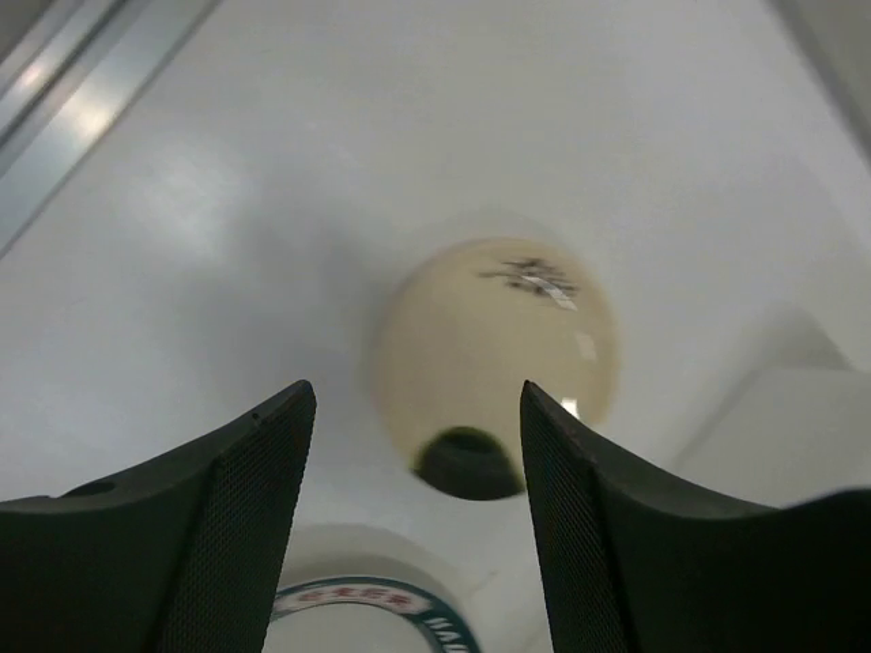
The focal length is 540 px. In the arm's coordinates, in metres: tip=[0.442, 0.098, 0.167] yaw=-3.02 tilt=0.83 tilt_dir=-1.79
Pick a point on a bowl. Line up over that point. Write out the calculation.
Bowl: pixel (497, 347)
Where the gripper would land: (330, 331)
Offset right in the picture ≈ 0.098 m
Offset up in the picture ≈ -0.013 m
Picture right, in the arm's axes = (cos(yaw), sin(yaw)) = (cos(-3.02), sin(-3.02)) = (-0.993, -0.121)
Picture up, in the arm's axes = (-sin(yaw), cos(yaw)) = (0.121, -0.993)
Move = offset right × picture right + offset up × picture up = 0.098 × (-0.993, -0.121) + (-0.013) × (0.121, -0.993) = (-0.099, 0.001) m
Target = tip + move = (0.442, 0.098) + (-0.099, 0.001) = (0.343, 0.099) m
Distance to move = √((-0.099)² + 0.001²) = 0.099 m
Lined up before the move (within 0.02 m)? 0.099 ≥ 0.02, so no
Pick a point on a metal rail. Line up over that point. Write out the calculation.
Metal rail: pixel (82, 109)
Where the gripper would land: (330, 331)
Offset right in the picture ≈ -0.111 m
Offset up in the picture ≈ 0.105 m
Picture right, in the arm's axes = (cos(yaw), sin(yaw)) = (cos(-3.02), sin(-3.02)) = (-0.993, -0.121)
Picture up, in the arm's axes = (-sin(yaw), cos(yaw)) = (0.121, -0.993)
Move = offset right × picture right + offset up × picture up = -0.111 × (-0.993, -0.121) + 0.105 × (0.121, -0.993) = (0.123, -0.091) m
Target = tip + move = (0.442, 0.098) + (0.123, -0.091) = (0.565, 0.007) m
Distance to move = √(0.123² + (-0.091)²) = 0.153 m
Lined up before the move (within 0.02 m)? 0.153 ≥ 0.02, so no
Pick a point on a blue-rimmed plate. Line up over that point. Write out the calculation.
Blue-rimmed plate: pixel (368, 604)
Where the gripper would land: (330, 331)
Offset right in the picture ≈ 0.017 m
Offset up in the picture ≈ -0.162 m
Picture right, in the arm's axes = (cos(yaw), sin(yaw)) = (cos(-3.02), sin(-3.02)) = (-0.993, -0.121)
Picture up, in the arm's axes = (-sin(yaw), cos(yaw)) = (0.121, -0.993)
Move = offset right × picture right + offset up × picture up = 0.017 × (-0.993, -0.121) + (-0.162) × (0.121, -0.993) = (-0.036, 0.159) m
Target = tip + move = (0.442, 0.098) + (-0.036, 0.159) = (0.406, 0.257) m
Distance to move = √((-0.036)² + 0.159²) = 0.163 m
Lined up before the move (within 0.02 m)? 0.163 ≥ 0.02, so no
